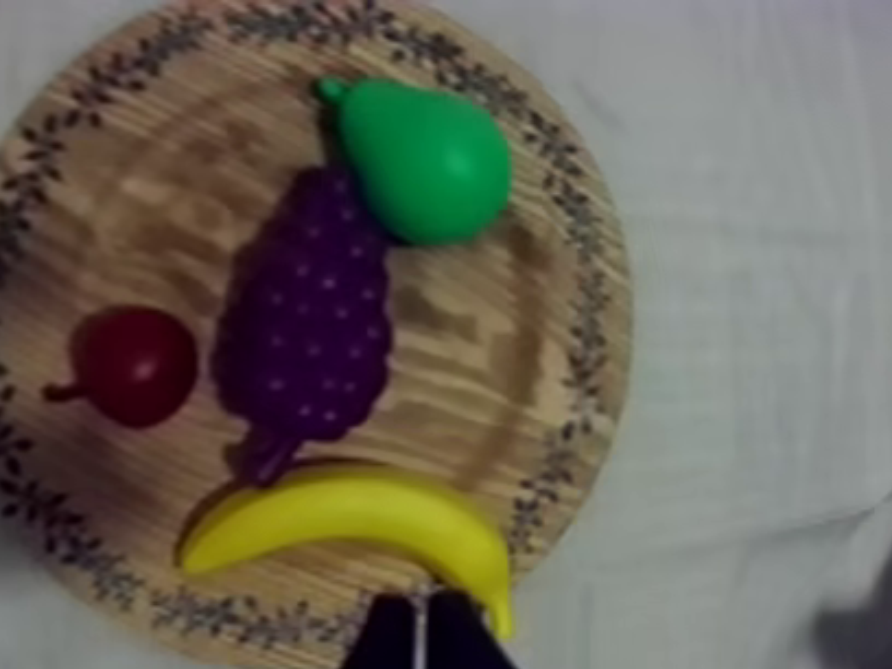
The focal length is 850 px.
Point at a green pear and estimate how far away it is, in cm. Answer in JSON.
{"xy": [423, 160], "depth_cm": 33.9}
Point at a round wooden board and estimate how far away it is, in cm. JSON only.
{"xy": [510, 361], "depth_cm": 41.3}
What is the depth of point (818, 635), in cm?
49.3
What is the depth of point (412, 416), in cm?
40.2
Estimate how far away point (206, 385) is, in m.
0.374
